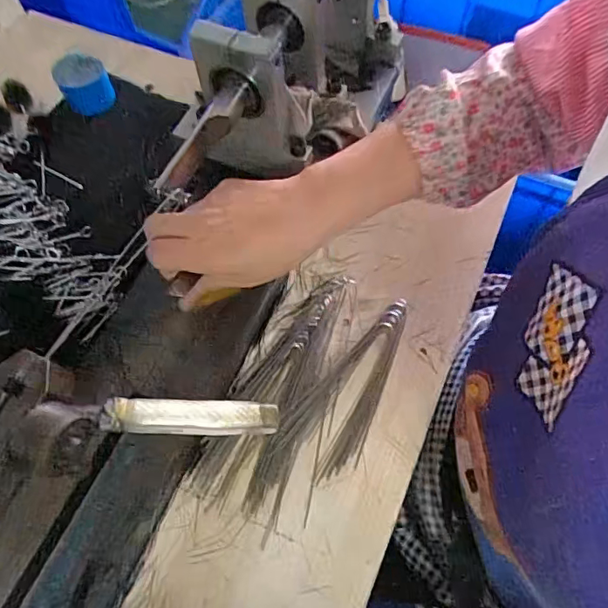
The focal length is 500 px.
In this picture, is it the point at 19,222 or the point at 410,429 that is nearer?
the point at 410,429

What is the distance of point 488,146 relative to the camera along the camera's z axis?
345 millimetres

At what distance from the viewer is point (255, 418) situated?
28.0cm

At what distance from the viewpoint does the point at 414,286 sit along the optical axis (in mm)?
447

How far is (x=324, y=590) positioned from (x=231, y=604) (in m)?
0.07

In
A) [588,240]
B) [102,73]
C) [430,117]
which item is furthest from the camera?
[102,73]

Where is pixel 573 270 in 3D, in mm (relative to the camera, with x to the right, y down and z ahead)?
(131, -16, 240)

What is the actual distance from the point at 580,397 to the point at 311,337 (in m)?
0.24

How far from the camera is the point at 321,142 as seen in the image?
40.1cm

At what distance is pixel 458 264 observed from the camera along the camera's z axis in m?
0.45

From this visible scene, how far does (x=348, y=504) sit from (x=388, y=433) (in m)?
0.06

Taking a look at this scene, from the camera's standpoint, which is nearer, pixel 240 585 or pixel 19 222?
pixel 240 585

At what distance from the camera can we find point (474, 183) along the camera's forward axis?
35.9 cm

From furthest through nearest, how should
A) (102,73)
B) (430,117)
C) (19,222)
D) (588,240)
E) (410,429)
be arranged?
(102,73), (19,222), (410,429), (430,117), (588,240)

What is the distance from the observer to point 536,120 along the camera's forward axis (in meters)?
0.34

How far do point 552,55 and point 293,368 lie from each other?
0.28 meters

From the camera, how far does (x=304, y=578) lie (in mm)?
349

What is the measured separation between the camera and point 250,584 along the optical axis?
349 mm

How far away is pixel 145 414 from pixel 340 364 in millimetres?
191

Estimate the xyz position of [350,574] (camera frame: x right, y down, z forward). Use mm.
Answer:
(33, 194, 349)

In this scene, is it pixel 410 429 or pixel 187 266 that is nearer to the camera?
pixel 187 266

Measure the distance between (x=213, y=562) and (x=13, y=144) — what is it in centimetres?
41.5

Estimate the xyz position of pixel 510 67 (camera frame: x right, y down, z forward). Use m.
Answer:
(0.139, -0.159, 0.339)
